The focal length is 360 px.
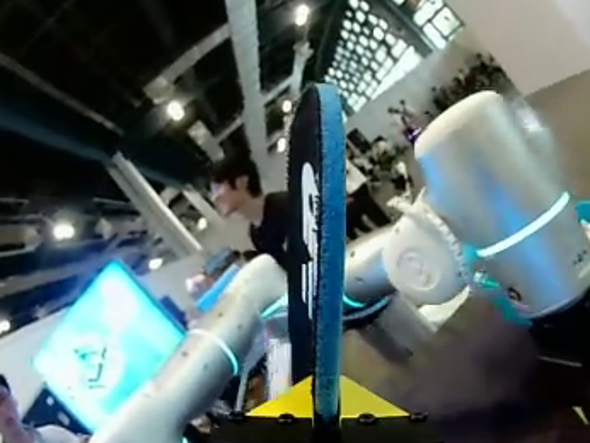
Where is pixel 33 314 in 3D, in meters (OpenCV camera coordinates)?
(-5.861, 1.890, 6.210)

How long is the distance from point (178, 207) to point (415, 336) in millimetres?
7701

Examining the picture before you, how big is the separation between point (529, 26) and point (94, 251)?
969.7cm

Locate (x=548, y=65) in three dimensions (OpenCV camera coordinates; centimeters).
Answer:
(400.5, -265.5, 436.9)

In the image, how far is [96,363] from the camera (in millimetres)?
1862

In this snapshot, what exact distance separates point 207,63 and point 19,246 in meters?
5.246

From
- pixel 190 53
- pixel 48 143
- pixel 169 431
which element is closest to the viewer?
pixel 169 431

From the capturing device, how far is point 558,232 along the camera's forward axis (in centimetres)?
21.9

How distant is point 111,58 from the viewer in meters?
4.902

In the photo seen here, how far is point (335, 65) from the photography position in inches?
315.57

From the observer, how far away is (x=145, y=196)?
6617 mm

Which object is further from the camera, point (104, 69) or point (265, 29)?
point (265, 29)

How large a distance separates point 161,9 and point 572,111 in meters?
6.049

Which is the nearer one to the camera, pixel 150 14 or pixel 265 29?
pixel 150 14

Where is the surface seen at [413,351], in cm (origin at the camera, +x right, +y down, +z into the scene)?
(36.3, 40.2, 101.5)

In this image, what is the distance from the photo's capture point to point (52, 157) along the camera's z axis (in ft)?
16.666

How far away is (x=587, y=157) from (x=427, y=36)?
5.405 metres

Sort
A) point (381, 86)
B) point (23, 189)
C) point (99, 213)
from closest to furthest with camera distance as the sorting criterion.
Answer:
point (23, 189), point (99, 213), point (381, 86)

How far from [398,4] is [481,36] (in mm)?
2236

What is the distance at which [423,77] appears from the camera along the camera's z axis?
7036 millimetres

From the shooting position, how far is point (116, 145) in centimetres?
647.5

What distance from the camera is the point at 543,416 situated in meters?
0.470
